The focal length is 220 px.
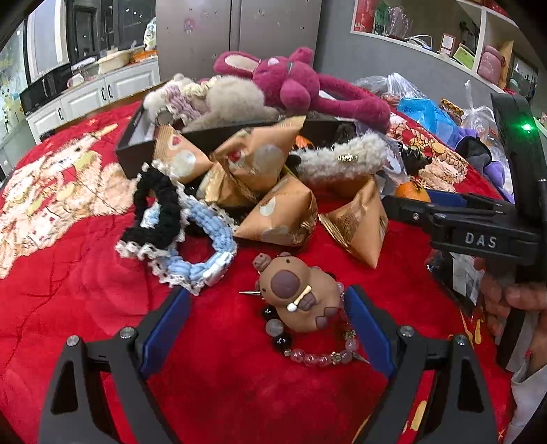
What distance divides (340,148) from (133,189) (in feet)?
0.60

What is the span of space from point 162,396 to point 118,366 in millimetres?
53

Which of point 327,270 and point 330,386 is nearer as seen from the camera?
point 330,386

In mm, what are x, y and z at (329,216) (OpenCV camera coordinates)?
(43, -5, 160)

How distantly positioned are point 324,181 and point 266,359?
0.13 m

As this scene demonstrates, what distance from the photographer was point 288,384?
86 millimetres

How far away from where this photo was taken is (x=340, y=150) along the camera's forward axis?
0.475 ft

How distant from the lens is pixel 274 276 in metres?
0.10

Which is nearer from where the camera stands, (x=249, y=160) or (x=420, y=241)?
(x=249, y=160)

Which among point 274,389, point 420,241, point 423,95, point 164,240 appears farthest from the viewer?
point 423,95

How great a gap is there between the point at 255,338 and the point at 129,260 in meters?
0.10

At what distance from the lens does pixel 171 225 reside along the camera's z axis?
115 mm

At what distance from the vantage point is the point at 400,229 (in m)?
0.16

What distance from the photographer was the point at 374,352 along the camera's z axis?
2.67 inches

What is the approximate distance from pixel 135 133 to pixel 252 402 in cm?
28.3

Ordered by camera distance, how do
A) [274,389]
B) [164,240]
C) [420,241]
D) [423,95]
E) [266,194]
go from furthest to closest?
1. [423,95]
2. [420,241]
3. [266,194]
4. [164,240]
5. [274,389]

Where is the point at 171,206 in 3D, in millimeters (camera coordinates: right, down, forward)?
(-61, -10, 118)

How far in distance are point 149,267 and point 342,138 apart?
0.688ft

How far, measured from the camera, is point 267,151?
12.0 centimetres

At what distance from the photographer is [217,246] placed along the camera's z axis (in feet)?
0.41

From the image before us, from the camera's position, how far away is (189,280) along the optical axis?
0.370 ft

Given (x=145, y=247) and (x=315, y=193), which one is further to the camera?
(x=315, y=193)

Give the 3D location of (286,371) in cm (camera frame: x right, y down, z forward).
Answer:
(0.7, 7.8, 9.1)
